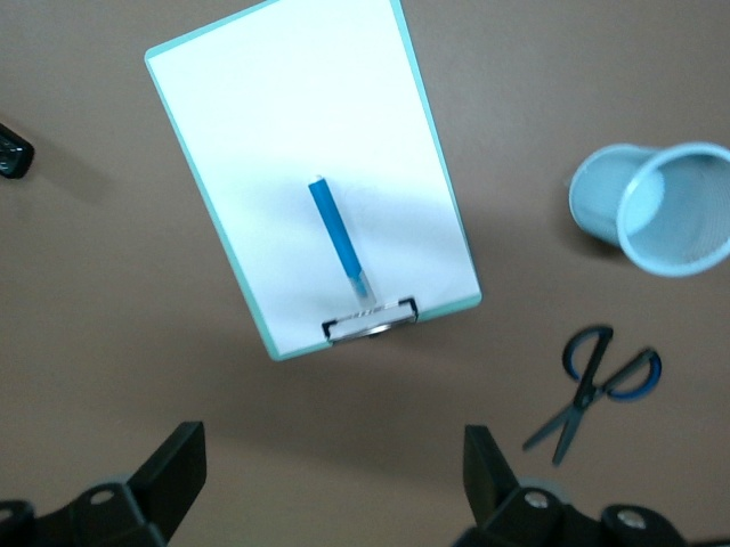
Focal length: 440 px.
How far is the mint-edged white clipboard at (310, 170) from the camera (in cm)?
40.3
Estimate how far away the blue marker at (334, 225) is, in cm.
41.8
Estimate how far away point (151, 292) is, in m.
0.445
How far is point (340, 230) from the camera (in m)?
0.403
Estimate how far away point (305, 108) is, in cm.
38.5
